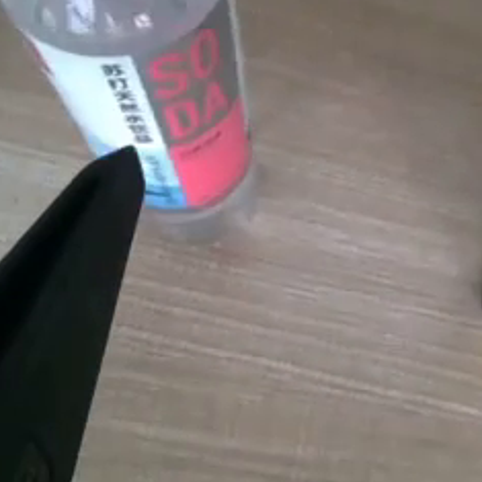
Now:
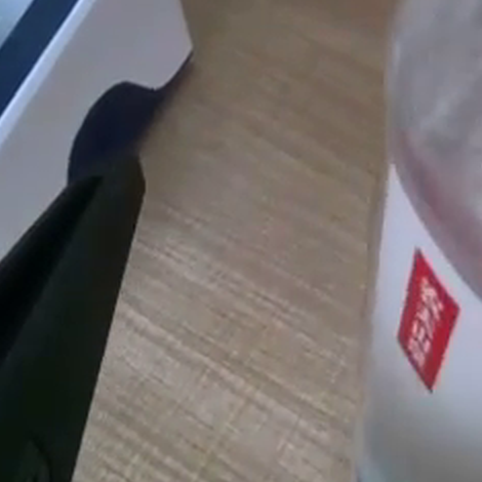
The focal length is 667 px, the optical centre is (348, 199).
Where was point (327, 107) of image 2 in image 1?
out of view
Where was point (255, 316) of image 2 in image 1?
[44, 114]
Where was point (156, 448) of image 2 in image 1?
[2, 197]
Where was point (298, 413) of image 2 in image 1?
[83, 158]
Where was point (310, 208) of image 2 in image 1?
hidden
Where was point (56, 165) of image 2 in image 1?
out of view
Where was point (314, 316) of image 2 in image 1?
hidden
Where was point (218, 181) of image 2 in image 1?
out of view
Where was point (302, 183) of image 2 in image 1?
hidden
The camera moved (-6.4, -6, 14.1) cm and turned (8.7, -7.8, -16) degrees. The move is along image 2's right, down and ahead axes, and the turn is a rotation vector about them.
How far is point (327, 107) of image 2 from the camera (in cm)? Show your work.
Match in image 1: out of view, so can't triangulate
Depth ≈ 23.8 cm
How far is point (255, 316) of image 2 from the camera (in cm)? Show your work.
Match in image 1: (44, 114)
Lens distortion: small
Corrected for the turn = (44, 114) rotated by (-8.7, 7.8, 16) degrees = (170, 153)
Parallax in y = 153 - 316 = -163 px
Pixels from centre = 153 - 199 = -46 px
Depth = (focal length * move down - pixels from centre * move ahead) / parallax = (667 * (-6) - (-46) * 14.1) / (-163) = (-4002 - (-648.6)) / (-163) = -3353.4 / (-163) = 20.6 cm
